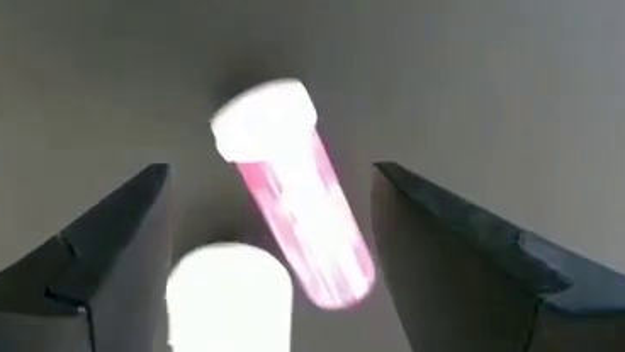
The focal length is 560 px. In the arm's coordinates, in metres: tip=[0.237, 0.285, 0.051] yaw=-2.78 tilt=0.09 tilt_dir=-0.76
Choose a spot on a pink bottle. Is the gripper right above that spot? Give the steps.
Pink bottle: at (265, 121)
Going straight down, the gripper lands at: (279, 140)
Offset right in the image ≈ -0.004 m
Offset up in the image ≈ 0.004 m
Image right, in the arm's axes = (cos(yaw), sin(yaw)) = (cos(-2.78), sin(-2.78)) = (-0.935, -0.354)
Image up, in the arm's axes = (-sin(yaw), cos(yaw)) = (0.354, -0.935)
Move = offset right × image right + offset up × image up = -0.004 × (-0.935, -0.354) + 0.004 × (0.354, -0.935) = (0.005, -0.002) m
Goal = tip + move = (0.237, 0.285) + (0.005, -0.002) = (0.242, 0.283) m
Length of the move = √(0.005² + (-0.002)²) = 0.005 m
Lined up (within 0.02 m)? 0.005 < 0.02, so yes
